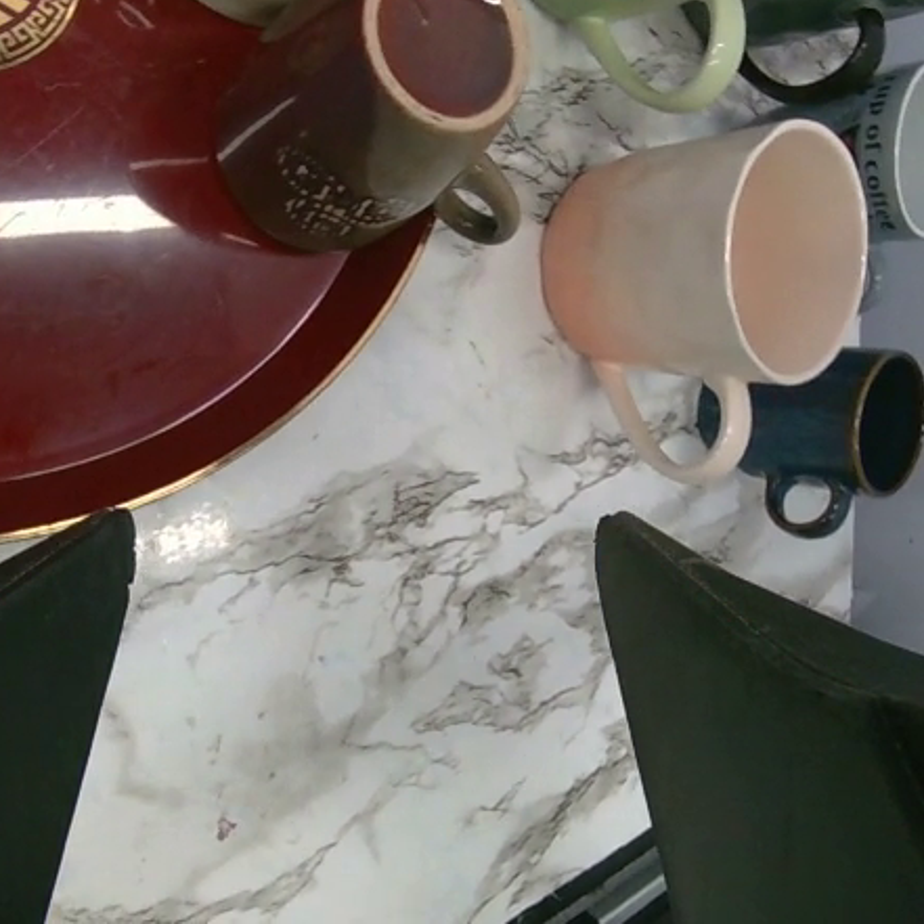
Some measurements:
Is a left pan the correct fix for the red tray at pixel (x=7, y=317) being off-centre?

yes

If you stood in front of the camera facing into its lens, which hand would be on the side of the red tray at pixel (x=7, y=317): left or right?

right

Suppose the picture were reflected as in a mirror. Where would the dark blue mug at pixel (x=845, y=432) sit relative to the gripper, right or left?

left

